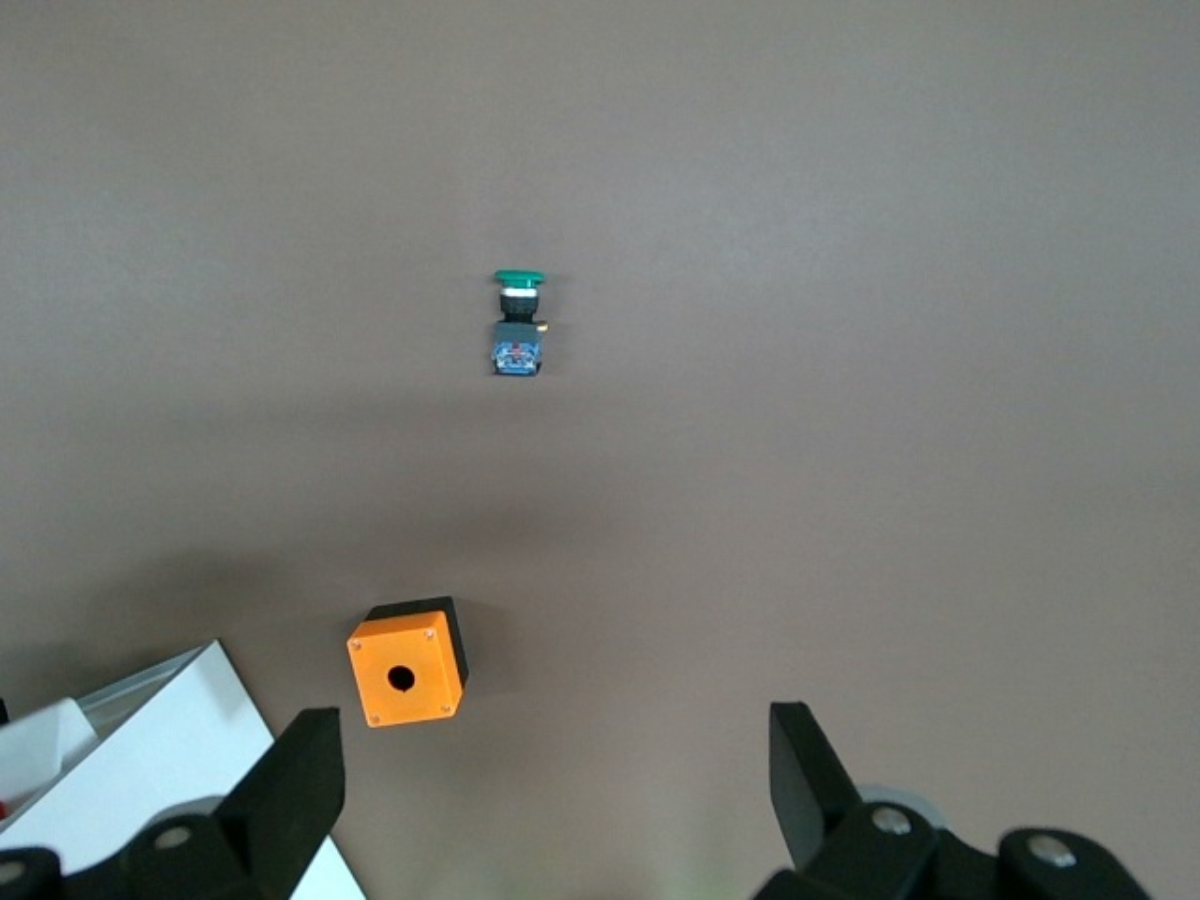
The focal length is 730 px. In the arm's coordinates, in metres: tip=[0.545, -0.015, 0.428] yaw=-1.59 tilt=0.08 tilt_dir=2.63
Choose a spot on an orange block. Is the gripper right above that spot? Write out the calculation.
Orange block: at (405, 647)
Spot straight below the gripper: (606, 426)
Error right in the image ≈ -0.157 m
Error up in the image ≈ -0.164 m
Image right, in the arm's axes = (cos(yaw), sin(yaw)) = (cos(-1.59), sin(-1.59)) = (-0.019, -1.000)
Image up, in the arm's axes = (-sin(yaw), cos(yaw)) = (1.000, -0.019)
Move = error right × image right + error up × image up = -0.157 × (-0.019, -1.000) + (-0.164) × (1.000, -0.019) = (-0.161, 0.160) m
Goal = tip + move = (0.545, -0.015) + (-0.161, 0.160) = (0.384, 0.145) m
Length of the move = √((-0.161)² + 0.160²) = 0.227 m
Lined up (within 0.02 m)? 0.227 ≥ 0.02, so no
